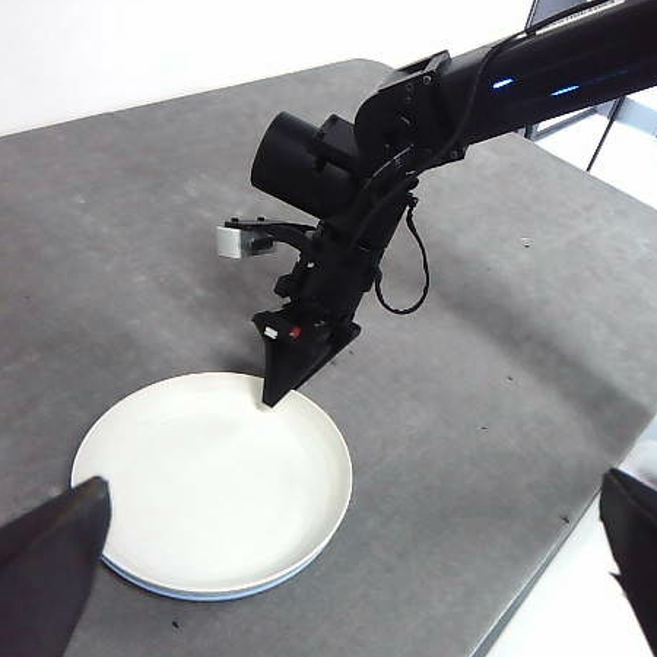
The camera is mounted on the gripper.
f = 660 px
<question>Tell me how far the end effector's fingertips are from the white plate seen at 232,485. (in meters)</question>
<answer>About 0.42 meters straight-line.</answer>
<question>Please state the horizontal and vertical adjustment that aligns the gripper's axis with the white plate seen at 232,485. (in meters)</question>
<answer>Go 0.10 meters left and 0.22 meters down.</answer>
